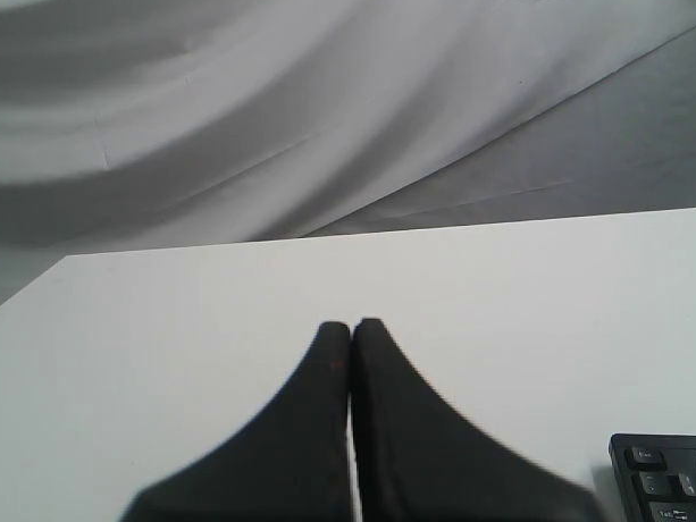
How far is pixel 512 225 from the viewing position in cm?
59.7

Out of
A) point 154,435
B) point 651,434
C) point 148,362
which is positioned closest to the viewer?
point 651,434

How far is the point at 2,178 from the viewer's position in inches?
44.34

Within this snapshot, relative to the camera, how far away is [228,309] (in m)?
0.538

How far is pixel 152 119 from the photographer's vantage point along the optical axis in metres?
1.098

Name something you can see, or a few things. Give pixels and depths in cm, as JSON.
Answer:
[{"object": "keyboard", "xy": [664, 485], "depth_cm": 28.0}]

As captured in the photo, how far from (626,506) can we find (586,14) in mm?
969

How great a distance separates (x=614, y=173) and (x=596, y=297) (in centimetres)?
78.4

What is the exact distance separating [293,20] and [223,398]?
0.818 metres

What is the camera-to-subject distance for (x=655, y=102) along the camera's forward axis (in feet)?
3.498

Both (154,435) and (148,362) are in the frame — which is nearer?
(154,435)

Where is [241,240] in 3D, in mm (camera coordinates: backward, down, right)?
(-1229, -47, -235)

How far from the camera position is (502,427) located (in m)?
0.356

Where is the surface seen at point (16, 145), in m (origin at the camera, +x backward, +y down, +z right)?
(-1.103, -0.228, -0.655)

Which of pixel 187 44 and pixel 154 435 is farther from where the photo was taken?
pixel 187 44

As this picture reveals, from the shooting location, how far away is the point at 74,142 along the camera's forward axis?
43.65 inches

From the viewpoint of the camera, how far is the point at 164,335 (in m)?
0.516

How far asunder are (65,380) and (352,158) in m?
0.796
